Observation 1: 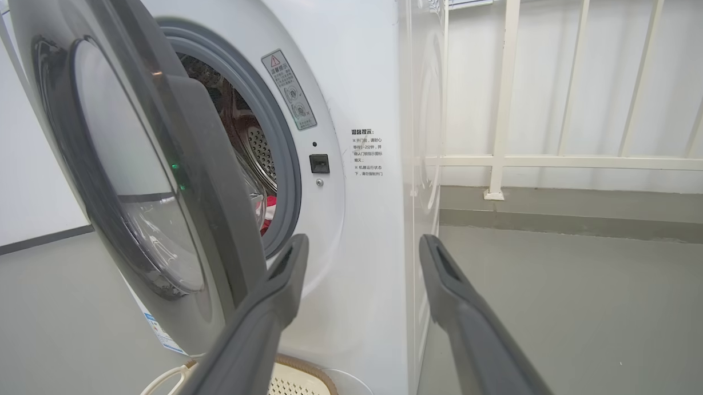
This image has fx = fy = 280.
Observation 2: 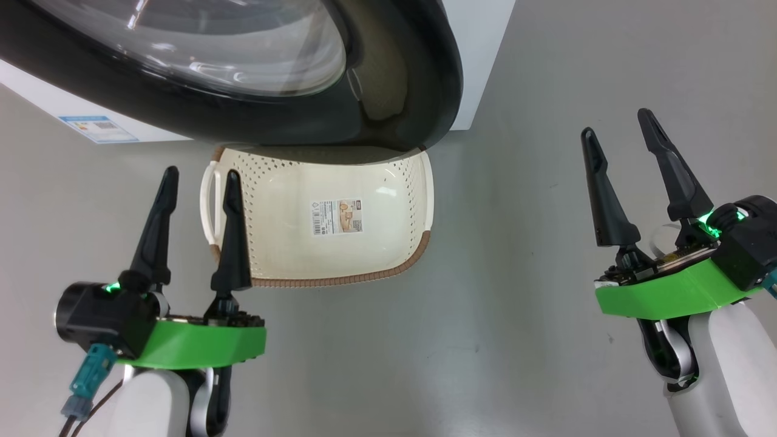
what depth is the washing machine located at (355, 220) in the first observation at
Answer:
31.7 cm
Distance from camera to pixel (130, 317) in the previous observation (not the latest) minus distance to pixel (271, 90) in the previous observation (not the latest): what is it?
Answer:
48.7 cm
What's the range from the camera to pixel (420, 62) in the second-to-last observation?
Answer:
31.9 cm
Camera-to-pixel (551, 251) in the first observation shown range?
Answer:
91.0 cm
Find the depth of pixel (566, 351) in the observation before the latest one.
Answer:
56.2 cm
